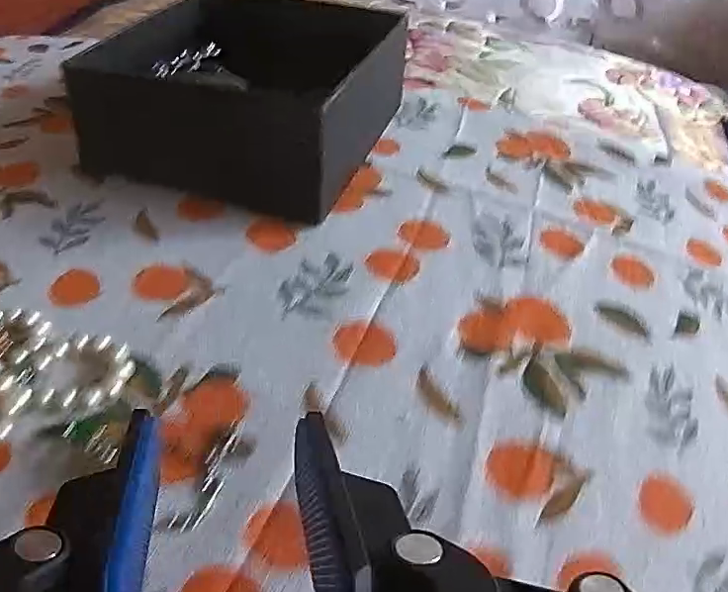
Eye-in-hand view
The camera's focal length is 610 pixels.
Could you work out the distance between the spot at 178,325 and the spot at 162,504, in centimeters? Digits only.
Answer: 7.0
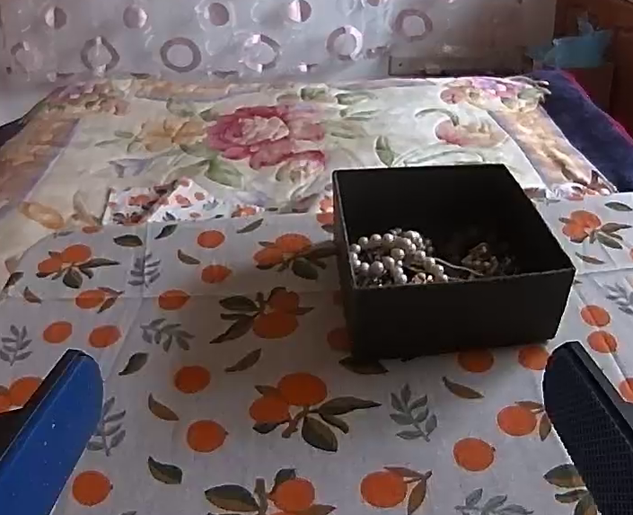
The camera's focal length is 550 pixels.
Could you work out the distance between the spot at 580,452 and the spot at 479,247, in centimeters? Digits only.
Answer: 29.3
